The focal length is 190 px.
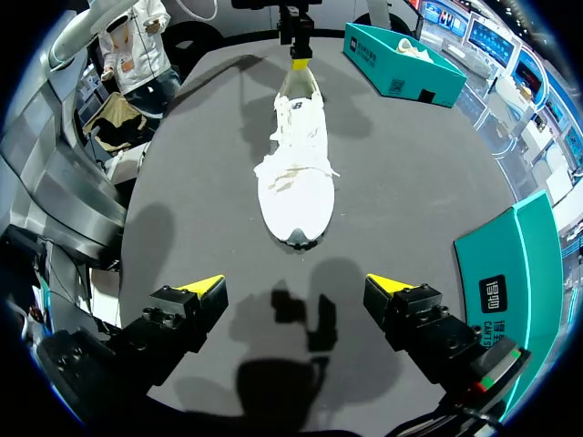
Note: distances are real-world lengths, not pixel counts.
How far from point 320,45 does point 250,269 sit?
0.89 metres

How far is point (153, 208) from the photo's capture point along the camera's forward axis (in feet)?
0.96

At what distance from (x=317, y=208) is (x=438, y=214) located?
0.752ft

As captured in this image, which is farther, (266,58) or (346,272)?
(266,58)

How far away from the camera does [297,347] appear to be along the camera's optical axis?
20.3 centimetres

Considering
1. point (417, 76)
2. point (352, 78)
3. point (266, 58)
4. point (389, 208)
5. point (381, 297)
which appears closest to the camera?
point (381, 297)

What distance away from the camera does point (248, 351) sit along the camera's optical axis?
0.655 ft

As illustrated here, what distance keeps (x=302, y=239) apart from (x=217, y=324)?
6.66 inches

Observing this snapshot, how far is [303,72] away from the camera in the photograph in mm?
249

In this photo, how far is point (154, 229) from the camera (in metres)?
0.28

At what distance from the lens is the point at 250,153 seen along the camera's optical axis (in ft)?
1.10

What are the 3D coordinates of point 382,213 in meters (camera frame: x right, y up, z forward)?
(0.133, -0.006, 0.277)

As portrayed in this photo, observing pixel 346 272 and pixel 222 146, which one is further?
pixel 222 146

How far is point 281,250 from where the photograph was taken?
0.26m

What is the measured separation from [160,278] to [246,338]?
6.55 inches

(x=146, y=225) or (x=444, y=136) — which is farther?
(x=444, y=136)

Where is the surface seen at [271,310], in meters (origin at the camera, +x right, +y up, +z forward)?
(-0.031, -0.132, 0.225)

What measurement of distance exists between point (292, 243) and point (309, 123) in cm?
16.1

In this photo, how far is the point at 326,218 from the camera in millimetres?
229

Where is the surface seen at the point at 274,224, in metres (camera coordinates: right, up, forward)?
(-0.025, -0.018, 0.229)

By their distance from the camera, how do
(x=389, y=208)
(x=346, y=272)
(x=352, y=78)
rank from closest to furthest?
(x=346, y=272), (x=389, y=208), (x=352, y=78)

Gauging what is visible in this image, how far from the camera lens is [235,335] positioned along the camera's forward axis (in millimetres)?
210

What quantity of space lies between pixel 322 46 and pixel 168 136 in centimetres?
70.1
